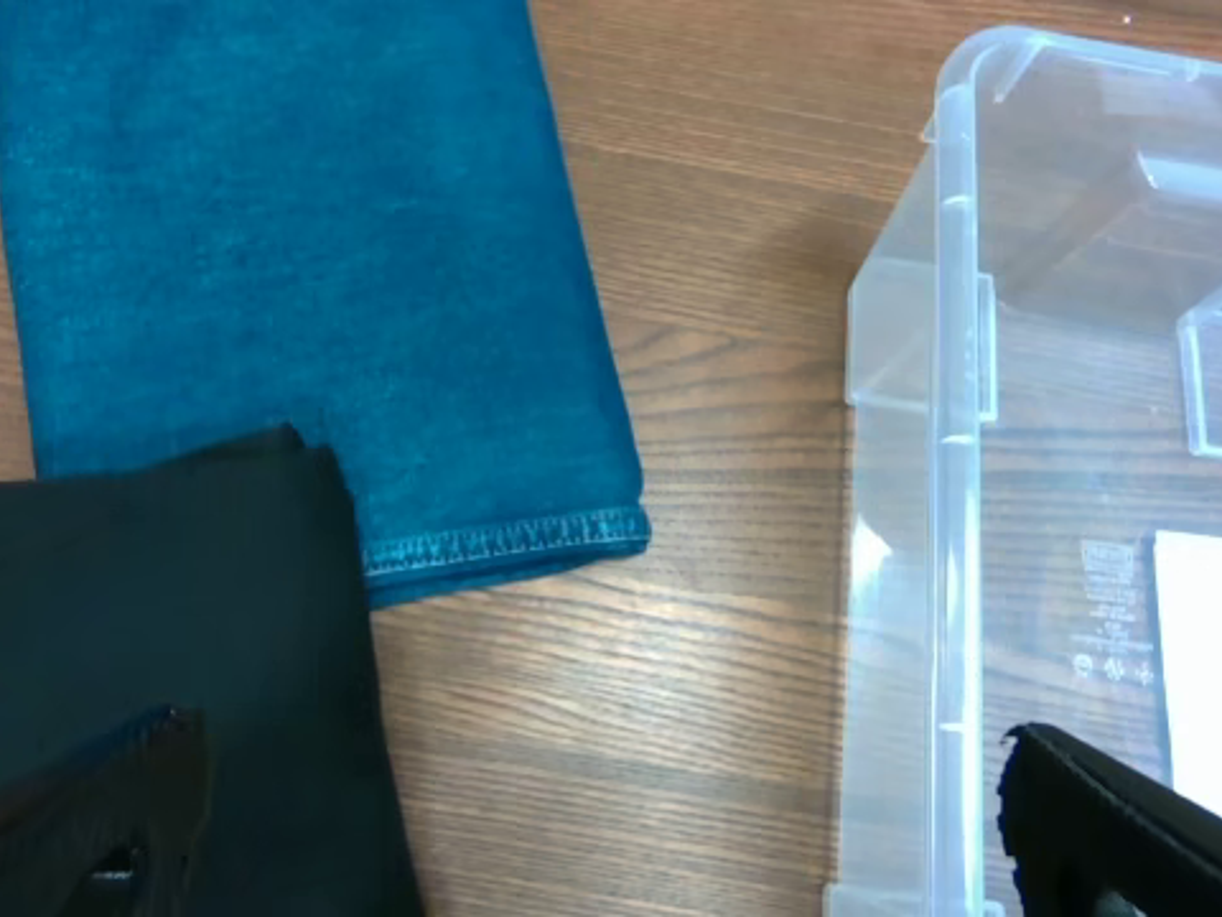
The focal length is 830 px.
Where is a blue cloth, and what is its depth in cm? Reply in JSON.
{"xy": [296, 250], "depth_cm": 32.4}
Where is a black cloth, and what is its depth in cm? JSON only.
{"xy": [108, 597], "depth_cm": 25.8}
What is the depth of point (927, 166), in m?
0.302
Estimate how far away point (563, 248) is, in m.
0.343
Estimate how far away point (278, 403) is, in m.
0.310
